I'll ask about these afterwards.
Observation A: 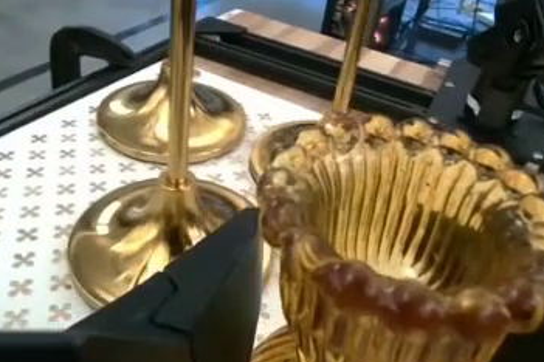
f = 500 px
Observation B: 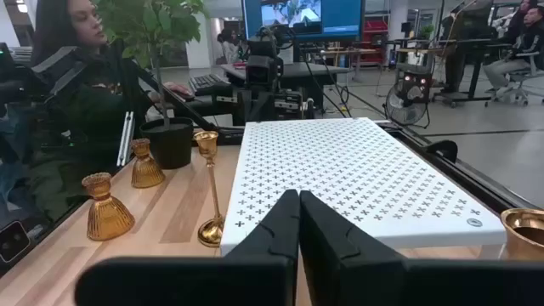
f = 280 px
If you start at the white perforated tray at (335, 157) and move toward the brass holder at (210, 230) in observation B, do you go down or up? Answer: down
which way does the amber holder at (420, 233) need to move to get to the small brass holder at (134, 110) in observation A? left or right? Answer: left
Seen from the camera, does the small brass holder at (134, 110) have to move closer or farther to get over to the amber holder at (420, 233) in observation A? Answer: closer
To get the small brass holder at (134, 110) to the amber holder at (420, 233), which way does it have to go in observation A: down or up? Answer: down
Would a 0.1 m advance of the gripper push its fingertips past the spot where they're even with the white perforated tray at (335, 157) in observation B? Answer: no
